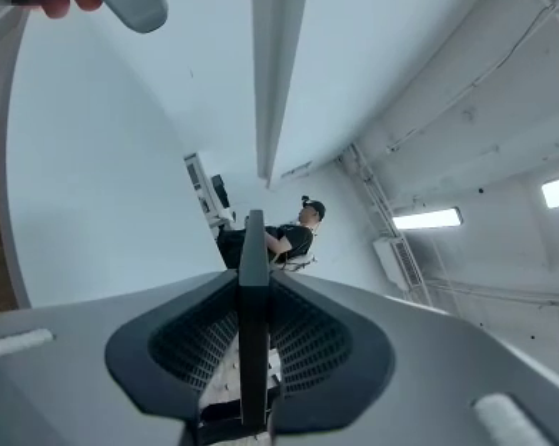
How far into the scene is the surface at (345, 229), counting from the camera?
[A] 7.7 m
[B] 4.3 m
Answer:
B
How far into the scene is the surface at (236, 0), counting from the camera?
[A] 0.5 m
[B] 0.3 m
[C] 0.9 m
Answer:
A
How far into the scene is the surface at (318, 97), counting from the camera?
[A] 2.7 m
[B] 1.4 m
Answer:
B
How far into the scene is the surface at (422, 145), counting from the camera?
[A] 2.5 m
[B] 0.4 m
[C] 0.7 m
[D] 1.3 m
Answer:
A
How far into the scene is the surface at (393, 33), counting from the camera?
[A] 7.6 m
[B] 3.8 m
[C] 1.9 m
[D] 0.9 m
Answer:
D
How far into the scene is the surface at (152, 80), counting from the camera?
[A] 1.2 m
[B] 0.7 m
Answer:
B
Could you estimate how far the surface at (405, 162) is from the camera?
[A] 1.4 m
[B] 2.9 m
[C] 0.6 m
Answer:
B
